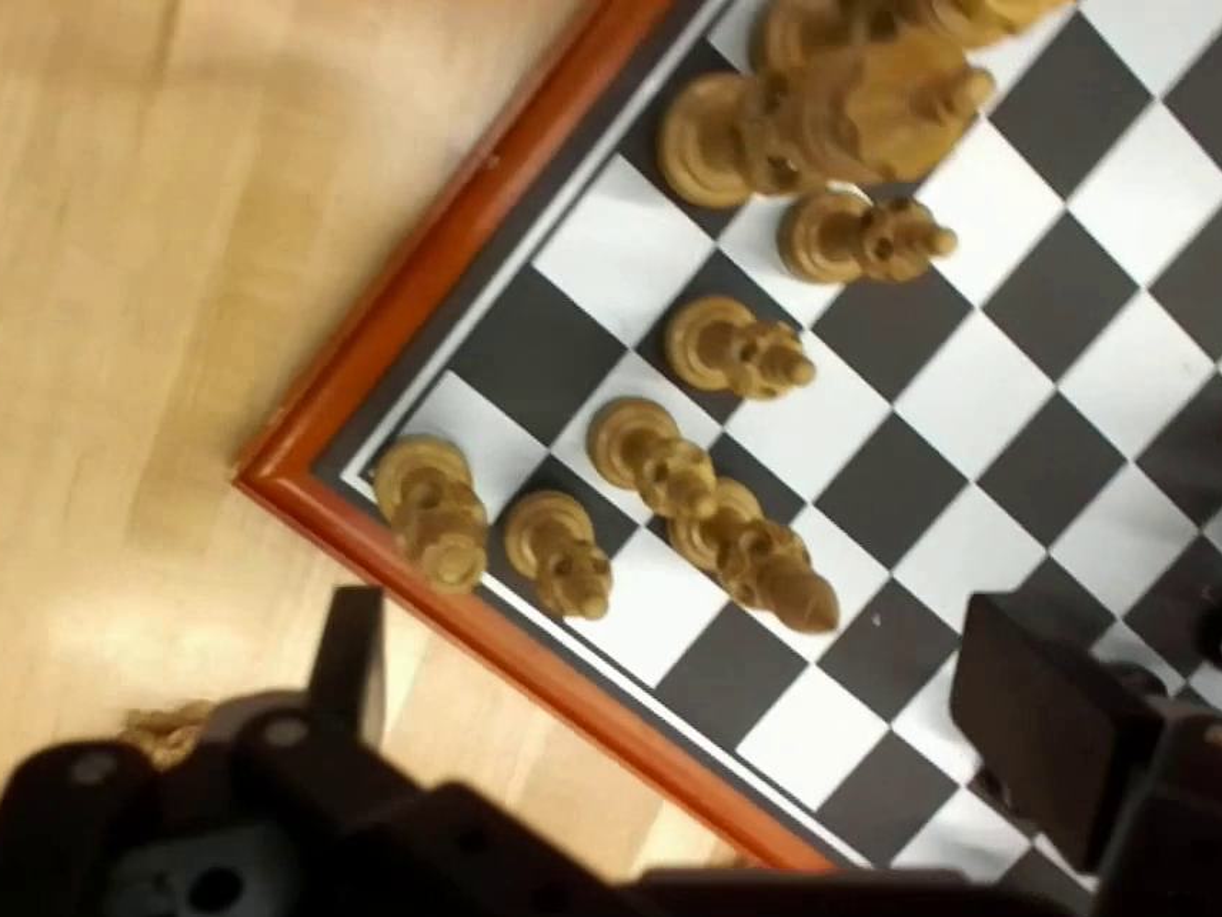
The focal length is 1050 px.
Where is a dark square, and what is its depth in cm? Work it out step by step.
Location: (1069, 287)
Opposite edges: (1018, 344), (1103, 250)
Apparent size = √((1103 - 1018)² + (344 - 250)²) = 127 px
Real size ≈ 3.9 cm
Depth = focal length · real size / apparent size = 1050 · 3.9 / 127 = 32.2 cm
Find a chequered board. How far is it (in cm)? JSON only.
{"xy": [1018, 447], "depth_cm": 34.4}
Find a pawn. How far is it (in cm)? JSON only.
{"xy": [548, 537], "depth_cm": 31.3}
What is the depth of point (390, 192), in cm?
32.4
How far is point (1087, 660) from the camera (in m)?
0.135
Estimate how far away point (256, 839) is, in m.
0.109
